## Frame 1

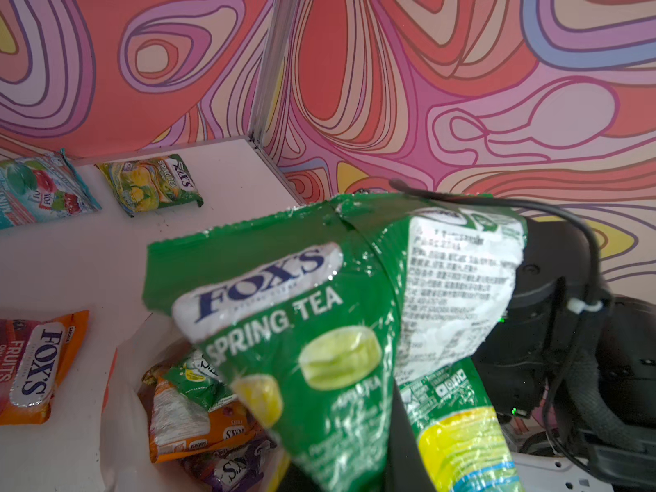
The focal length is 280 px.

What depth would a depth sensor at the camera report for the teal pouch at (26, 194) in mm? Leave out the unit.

472

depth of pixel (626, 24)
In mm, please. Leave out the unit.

301

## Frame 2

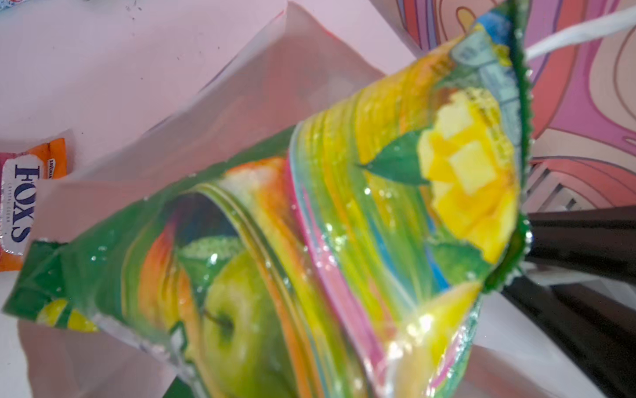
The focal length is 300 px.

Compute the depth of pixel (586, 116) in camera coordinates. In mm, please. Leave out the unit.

414

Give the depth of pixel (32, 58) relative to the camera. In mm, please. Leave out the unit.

323

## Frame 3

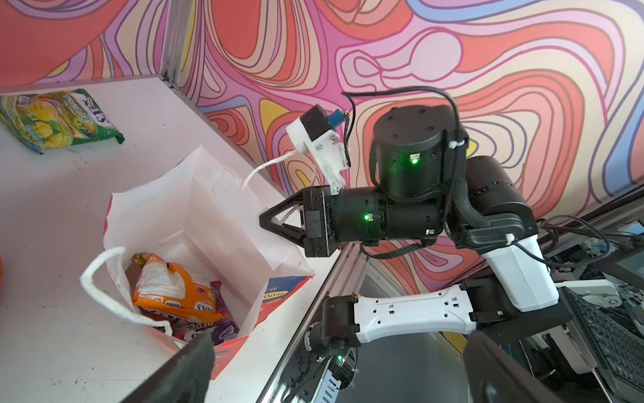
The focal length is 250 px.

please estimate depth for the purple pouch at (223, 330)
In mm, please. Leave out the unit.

395

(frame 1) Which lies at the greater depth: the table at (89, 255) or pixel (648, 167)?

table at (89, 255)

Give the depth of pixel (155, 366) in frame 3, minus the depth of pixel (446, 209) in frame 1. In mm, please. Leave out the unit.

306

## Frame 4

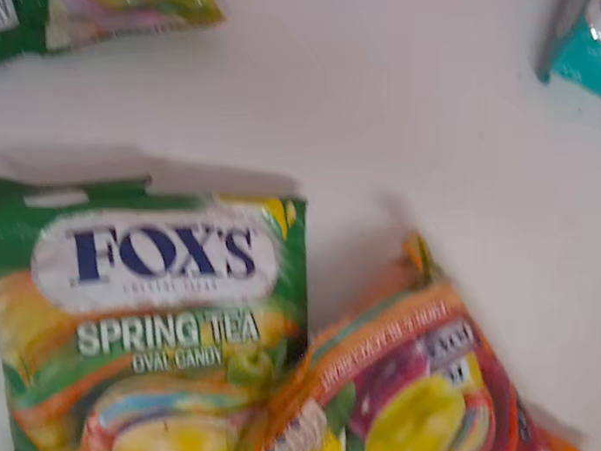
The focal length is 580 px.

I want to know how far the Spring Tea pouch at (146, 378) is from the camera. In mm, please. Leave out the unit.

208

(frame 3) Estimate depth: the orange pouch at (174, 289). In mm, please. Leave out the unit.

362

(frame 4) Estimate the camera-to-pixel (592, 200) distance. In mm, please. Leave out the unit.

335

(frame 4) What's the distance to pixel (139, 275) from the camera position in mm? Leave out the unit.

217

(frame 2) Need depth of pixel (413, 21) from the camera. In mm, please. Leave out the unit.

512

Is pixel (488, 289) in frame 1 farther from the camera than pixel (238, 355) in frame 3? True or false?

False

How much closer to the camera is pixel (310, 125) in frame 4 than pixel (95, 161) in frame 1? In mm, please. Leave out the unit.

317

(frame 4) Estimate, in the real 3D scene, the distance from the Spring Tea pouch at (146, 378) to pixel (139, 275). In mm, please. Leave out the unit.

36

